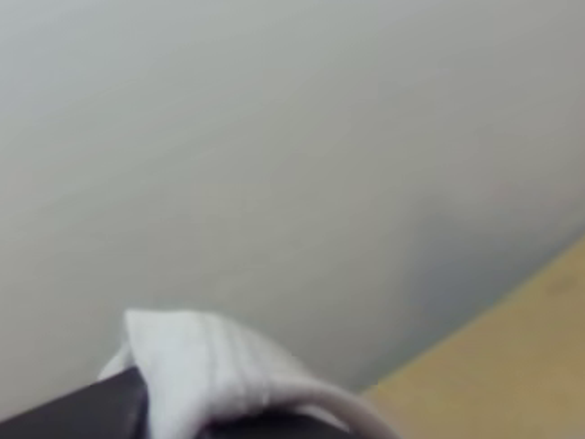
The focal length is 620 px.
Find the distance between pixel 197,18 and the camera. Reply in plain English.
The estimated depth of pixel 197,18 from the camera is 54.9 cm.

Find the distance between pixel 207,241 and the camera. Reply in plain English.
The estimated depth of pixel 207,241 from the camera is 59.6 cm.

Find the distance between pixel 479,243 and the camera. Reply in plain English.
The estimated depth of pixel 479,243 from the camera is 75.5 cm.

